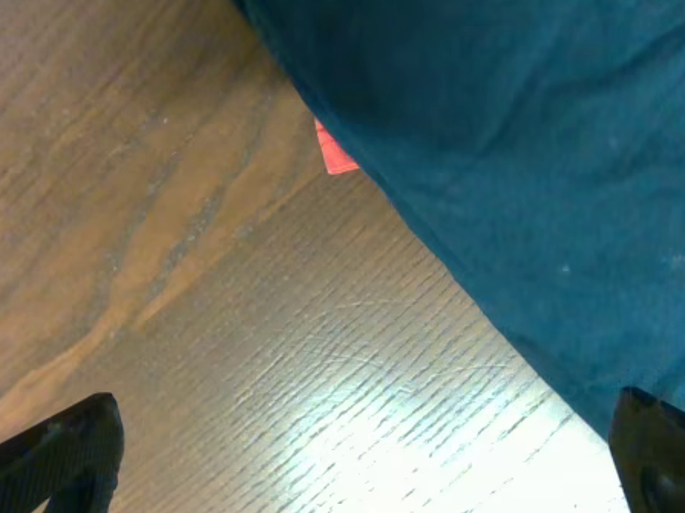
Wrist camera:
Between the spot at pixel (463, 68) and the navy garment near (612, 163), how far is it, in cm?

7.3 cm.

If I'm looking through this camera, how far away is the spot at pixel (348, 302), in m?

0.220 m.

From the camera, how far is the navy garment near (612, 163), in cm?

19.9 cm.

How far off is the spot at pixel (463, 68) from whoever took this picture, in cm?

19.8 cm.

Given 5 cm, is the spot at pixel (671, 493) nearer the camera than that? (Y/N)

N.

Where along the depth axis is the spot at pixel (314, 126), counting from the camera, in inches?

8.3 in.

